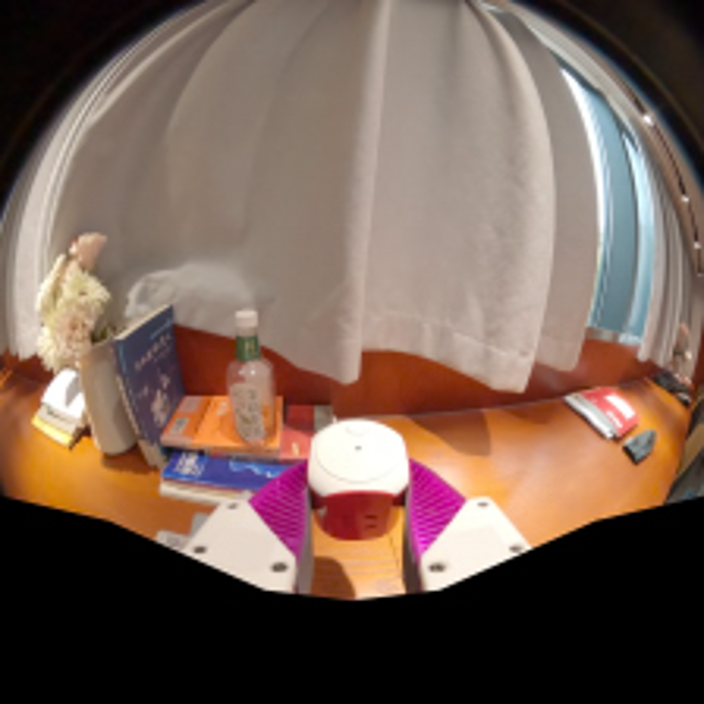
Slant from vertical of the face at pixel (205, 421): 89°
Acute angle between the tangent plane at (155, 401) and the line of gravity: 1°
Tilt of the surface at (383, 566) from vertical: 90°
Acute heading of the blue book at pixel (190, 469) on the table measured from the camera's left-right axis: 10°
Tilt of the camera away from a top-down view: 66°
